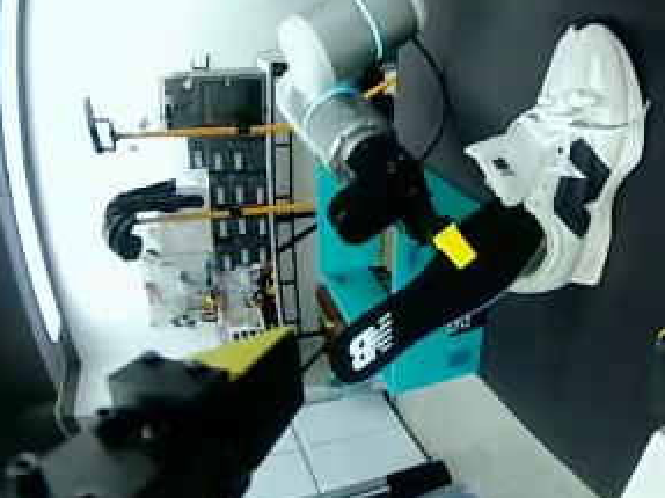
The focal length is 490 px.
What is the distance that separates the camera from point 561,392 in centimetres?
57.4

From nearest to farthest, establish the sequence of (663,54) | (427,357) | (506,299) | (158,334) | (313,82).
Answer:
(663,54) < (313,82) < (506,299) < (427,357) < (158,334)

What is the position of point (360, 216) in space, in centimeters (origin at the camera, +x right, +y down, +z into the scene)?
(2.9, -3.4, 51.3)

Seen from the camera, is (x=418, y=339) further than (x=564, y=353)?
No

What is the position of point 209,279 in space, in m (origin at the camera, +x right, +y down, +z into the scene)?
(-0.982, 0.257, 3.797)

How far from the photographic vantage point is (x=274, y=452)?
123.53 inches

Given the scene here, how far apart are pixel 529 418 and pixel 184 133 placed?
7.953 ft

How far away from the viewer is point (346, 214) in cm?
51.1

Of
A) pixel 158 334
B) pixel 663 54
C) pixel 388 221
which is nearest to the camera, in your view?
pixel 663 54

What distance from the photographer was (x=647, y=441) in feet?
1.424

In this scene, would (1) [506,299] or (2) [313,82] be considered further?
(1) [506,299]

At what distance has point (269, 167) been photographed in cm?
306.2

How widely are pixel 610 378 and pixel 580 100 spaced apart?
323 mm

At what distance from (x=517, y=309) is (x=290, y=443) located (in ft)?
9.575

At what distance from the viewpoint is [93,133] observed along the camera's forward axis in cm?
236.4

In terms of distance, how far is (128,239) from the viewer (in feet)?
8.857

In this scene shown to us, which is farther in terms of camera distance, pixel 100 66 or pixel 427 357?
pixel 100 66

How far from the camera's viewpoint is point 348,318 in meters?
0.926

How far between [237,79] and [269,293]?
151.5 cm

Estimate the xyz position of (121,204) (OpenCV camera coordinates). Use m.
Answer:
(-1.250, -0.201, 2.668)

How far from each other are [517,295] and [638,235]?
24.4cm

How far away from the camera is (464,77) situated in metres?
0.687

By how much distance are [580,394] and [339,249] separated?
627mm
